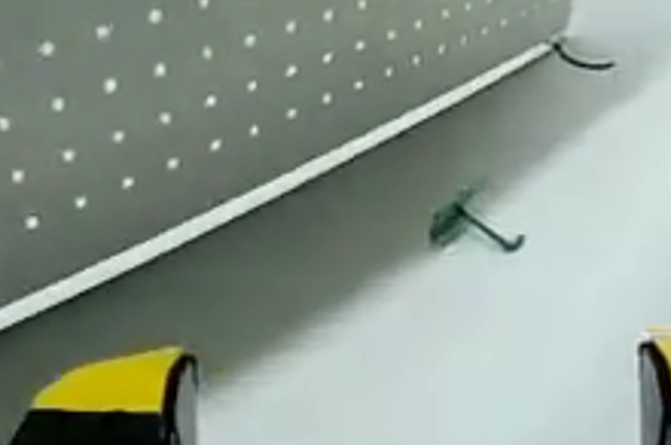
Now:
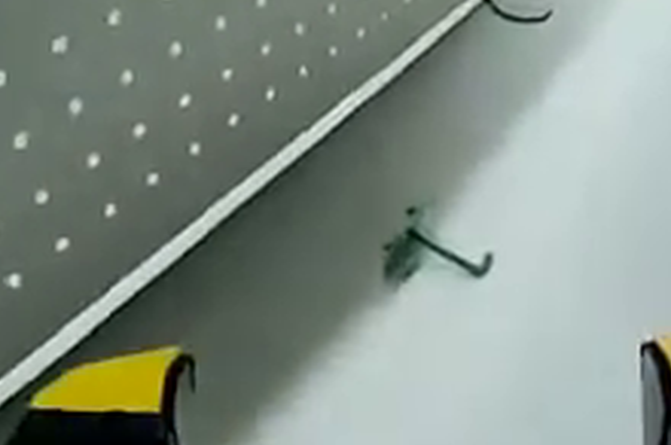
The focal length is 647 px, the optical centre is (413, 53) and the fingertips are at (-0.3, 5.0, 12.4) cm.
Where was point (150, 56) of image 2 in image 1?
[230, 40]
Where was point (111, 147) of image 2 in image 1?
[184, 110]
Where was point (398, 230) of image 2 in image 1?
[447, 203]
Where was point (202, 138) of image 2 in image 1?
[263, 122]
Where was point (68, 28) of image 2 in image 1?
[164, 4]
